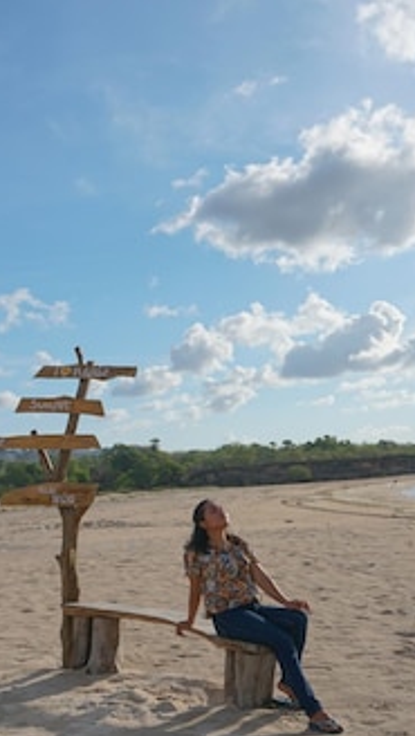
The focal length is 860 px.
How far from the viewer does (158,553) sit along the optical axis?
1579cm

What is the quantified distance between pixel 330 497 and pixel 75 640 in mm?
34668

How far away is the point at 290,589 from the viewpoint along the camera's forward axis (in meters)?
11.4

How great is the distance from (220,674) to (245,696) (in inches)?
42.0

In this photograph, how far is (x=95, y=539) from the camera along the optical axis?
65.9 feet

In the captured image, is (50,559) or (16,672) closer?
(16,672)

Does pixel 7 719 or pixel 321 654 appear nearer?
pixel 7 719

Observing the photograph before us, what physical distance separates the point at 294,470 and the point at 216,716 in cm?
6479

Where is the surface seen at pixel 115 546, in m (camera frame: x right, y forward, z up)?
(-1.89, 17.59, -3.72)

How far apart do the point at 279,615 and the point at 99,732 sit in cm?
154

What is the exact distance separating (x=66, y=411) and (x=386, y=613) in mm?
4581

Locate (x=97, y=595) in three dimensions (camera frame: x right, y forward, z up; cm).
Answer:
(-143, 1117, -301)

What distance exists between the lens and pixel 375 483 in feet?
209

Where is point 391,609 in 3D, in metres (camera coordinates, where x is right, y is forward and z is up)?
(2.13, 9.94, -2.83)

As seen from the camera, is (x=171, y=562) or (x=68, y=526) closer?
(x=68, y=526)

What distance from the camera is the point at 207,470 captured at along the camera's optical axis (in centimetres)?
6590

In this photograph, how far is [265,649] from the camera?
6102 millimetres

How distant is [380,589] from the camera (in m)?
11.4

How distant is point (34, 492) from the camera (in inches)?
293

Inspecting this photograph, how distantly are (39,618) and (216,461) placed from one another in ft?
227

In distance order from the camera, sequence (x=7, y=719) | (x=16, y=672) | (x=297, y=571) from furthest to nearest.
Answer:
1. (x=297, y=571)
2. (x=16, y=672)
3. (x=7, y=719)

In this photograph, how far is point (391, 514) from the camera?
2602 centimetres

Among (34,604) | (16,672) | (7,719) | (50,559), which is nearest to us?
(7,719)
